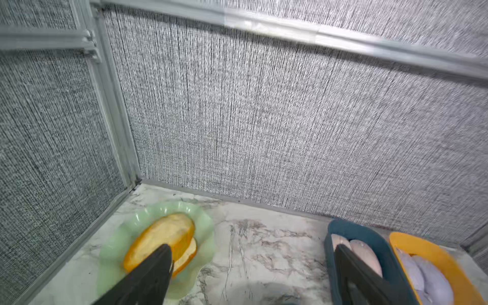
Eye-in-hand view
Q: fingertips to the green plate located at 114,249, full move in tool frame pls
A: 0.283 m to the left, 0.239 m down, 0.174 m forward
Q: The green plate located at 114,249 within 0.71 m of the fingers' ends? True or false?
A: true
